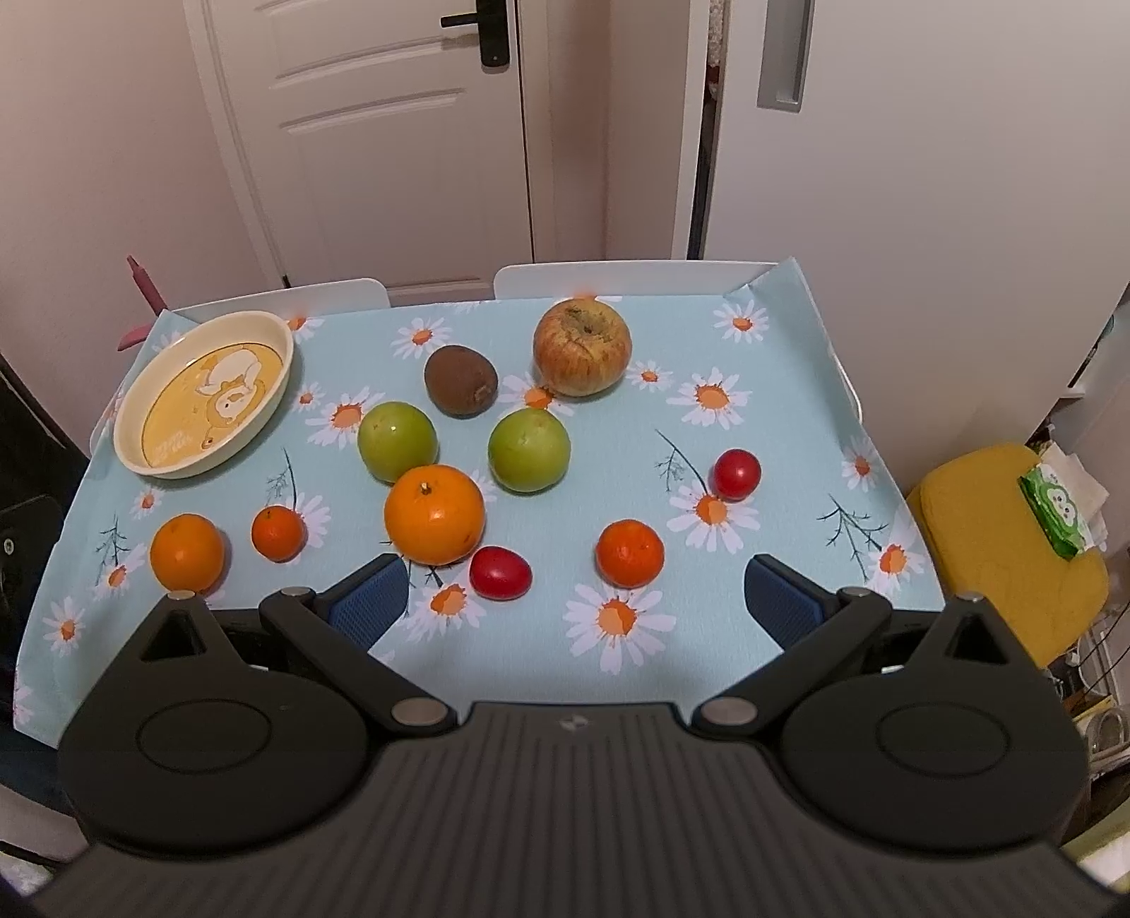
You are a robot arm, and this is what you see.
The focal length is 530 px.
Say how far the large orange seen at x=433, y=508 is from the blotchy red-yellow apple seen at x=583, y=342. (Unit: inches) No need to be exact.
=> 6 inches.
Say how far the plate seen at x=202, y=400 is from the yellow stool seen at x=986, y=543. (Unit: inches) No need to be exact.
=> 43 inches.
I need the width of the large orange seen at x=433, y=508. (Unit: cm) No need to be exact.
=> 6 centimeters.
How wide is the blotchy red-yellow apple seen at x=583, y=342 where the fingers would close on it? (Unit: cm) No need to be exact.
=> 7 centimeters.
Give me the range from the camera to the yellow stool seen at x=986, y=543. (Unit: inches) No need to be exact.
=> 26 inches.
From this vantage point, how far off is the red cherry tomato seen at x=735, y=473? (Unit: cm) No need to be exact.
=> 33 centimeters.
